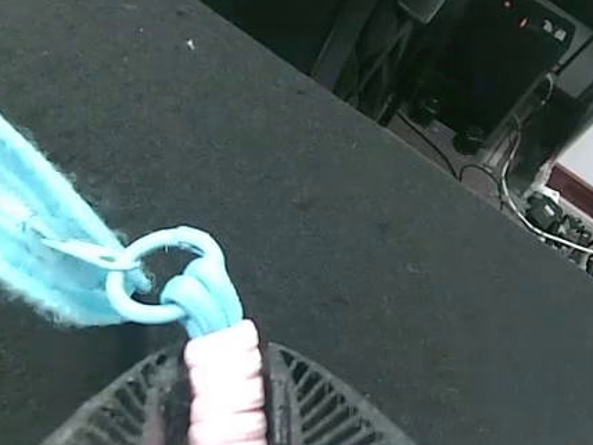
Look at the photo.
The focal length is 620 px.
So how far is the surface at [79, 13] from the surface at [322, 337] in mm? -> About 280 mm
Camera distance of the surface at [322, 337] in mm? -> About 343 mm
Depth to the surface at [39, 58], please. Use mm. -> About 402 mm
